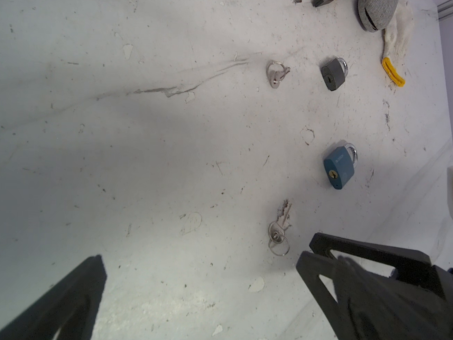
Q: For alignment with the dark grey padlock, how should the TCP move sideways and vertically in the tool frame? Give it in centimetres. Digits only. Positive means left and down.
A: -14.6, -2.4
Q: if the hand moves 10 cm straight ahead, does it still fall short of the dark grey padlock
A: yes
